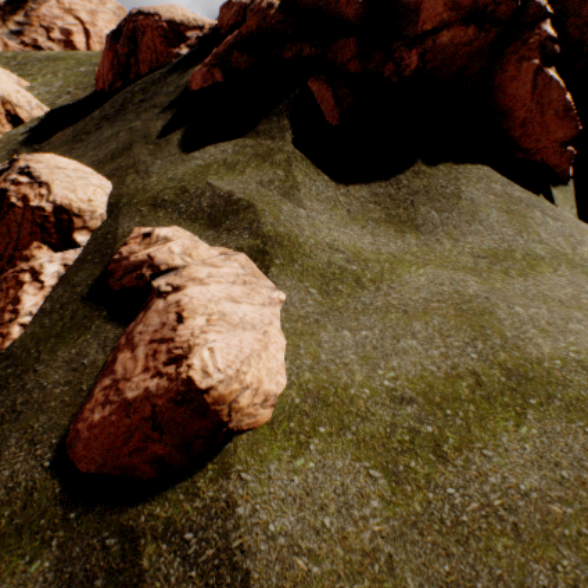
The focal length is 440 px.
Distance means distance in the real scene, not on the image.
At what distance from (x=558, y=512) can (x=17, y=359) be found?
823 centimetres

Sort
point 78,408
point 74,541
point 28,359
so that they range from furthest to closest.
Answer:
point 28,359 → point 78,408 → point 74,541

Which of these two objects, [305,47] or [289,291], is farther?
[305,47]

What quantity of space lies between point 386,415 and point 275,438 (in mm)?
1511

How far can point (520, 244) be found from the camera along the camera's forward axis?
377 inches

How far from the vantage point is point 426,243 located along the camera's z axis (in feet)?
30.4

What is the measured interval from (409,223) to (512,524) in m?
6.14

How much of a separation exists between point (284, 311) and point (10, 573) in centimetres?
457

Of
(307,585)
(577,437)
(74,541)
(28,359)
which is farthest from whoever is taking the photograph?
(28,359)

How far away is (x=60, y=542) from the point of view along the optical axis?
17.0 feet

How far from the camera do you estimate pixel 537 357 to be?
666 centimetres

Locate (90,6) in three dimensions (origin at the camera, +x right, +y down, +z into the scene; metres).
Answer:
(-22.69, -32.27, 48.60)

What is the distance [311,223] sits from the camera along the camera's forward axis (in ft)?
28.9

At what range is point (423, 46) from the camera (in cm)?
1103

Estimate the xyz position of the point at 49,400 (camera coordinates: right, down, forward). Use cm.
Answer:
(-356, 153, 662)

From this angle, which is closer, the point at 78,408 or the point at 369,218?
the point at 78,408

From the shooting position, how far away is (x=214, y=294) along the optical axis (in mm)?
6760

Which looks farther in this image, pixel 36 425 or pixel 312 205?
pixel 312 205

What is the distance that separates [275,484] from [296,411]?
3.14 ft

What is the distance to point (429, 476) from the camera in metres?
5.43

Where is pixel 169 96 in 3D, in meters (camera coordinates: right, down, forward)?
(-4.17, -6.68, 14.73)

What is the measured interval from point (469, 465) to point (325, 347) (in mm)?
2396

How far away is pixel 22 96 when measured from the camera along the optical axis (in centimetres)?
2213
